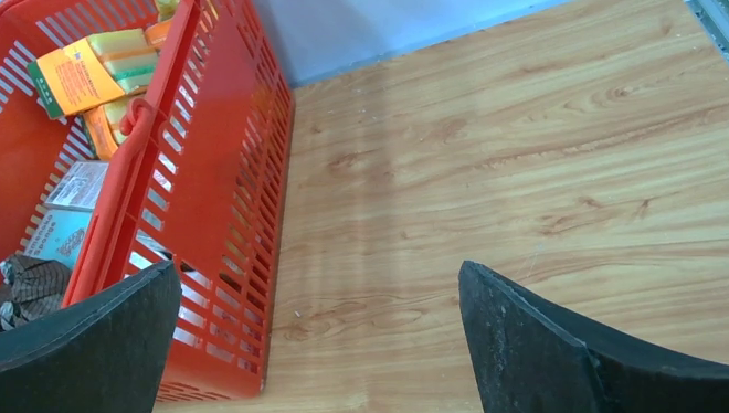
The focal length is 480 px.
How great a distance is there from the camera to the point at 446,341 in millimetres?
388

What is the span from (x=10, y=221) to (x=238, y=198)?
26.9cm

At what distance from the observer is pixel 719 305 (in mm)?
345

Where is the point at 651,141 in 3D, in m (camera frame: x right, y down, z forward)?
(0.244, -0.055, 0.430)

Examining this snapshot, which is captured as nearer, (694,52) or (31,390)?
(31,390)

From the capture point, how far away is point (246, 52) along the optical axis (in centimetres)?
45.4

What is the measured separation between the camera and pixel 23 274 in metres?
0.382

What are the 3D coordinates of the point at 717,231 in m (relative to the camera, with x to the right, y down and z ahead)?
(0.259, 0.019, 0.373)

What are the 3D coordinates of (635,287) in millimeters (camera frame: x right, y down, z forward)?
(199, 60, 367)

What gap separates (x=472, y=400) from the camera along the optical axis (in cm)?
35.8

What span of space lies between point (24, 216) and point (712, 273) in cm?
62.5

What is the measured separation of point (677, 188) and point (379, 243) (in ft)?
0.811

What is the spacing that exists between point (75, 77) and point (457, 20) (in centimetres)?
44.9

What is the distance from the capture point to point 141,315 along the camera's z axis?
0.113m

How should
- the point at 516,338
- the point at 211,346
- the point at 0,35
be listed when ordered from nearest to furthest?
the point at 516,338 < the point at 211,346 < the point at 0,35

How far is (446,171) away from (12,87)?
487 millimetres

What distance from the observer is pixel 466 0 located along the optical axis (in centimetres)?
57.9

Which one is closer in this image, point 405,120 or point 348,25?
point 405,120

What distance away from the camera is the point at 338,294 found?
444mm

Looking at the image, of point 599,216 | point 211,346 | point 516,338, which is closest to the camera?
point 516,338

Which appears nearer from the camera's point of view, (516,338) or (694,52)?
(516,338)

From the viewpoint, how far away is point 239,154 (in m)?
0.417

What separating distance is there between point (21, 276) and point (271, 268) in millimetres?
220
